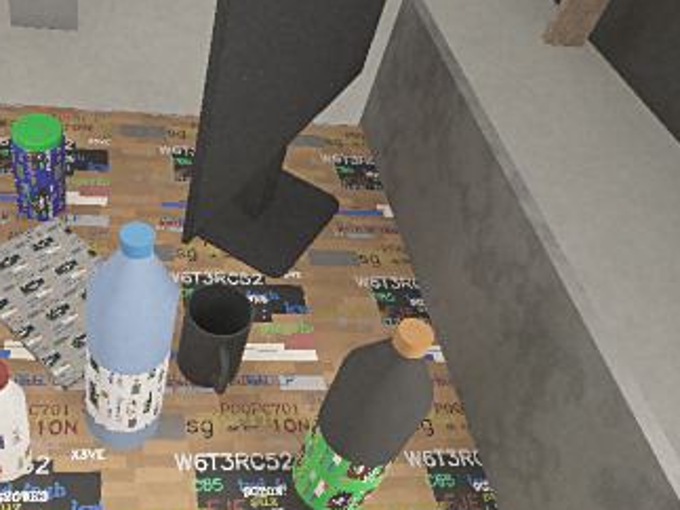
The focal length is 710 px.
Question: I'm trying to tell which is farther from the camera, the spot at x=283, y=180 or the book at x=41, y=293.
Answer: the spot at x=283, y=180

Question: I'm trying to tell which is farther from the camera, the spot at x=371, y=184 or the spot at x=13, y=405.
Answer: the spot at x=371, y=184

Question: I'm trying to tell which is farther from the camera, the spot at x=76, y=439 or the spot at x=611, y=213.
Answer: the spot at x=611, y=213

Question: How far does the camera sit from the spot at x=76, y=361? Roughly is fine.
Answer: 83cm

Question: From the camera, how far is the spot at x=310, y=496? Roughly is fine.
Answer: 75cm

